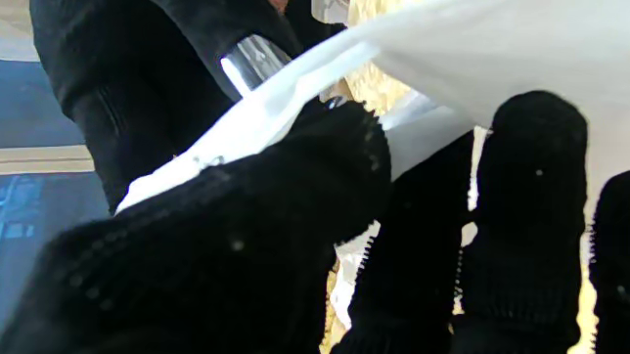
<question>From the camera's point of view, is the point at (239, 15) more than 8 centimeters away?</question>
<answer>Yes.</answer>
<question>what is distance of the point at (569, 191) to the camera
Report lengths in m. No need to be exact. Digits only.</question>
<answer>0.11</answer>
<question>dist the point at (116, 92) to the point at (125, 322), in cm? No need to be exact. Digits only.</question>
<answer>13</answer>
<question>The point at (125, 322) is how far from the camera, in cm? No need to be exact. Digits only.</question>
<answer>6</answer>
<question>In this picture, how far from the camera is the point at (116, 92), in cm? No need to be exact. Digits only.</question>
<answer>17</answer>
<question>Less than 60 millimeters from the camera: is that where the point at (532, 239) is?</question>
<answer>No.</answer>
